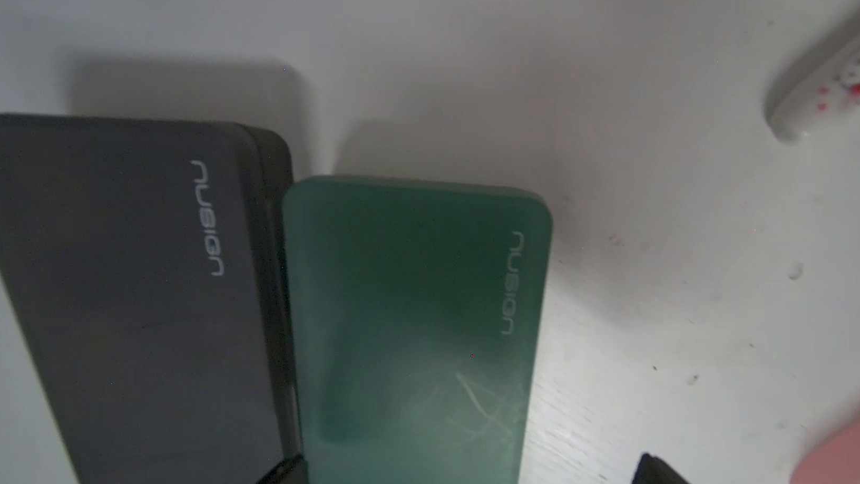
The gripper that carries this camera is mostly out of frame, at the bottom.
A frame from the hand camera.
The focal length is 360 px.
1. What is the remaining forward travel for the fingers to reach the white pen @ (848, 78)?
I'd say 0.041 m.
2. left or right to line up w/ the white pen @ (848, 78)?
right
